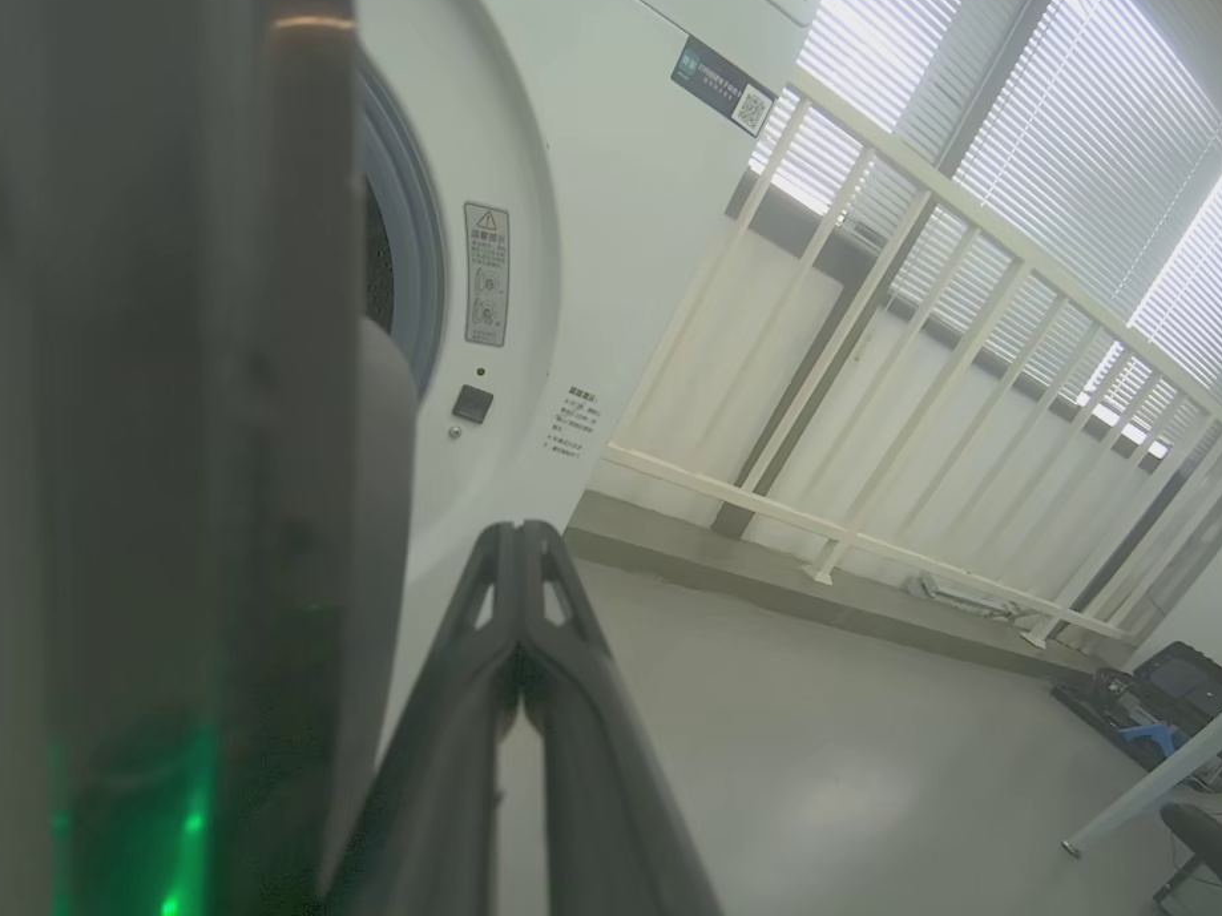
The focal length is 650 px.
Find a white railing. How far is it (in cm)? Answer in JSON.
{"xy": [1194, 426], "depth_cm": 204.9}
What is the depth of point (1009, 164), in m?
1.58
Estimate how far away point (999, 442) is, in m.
1.84
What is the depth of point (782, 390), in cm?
162.5
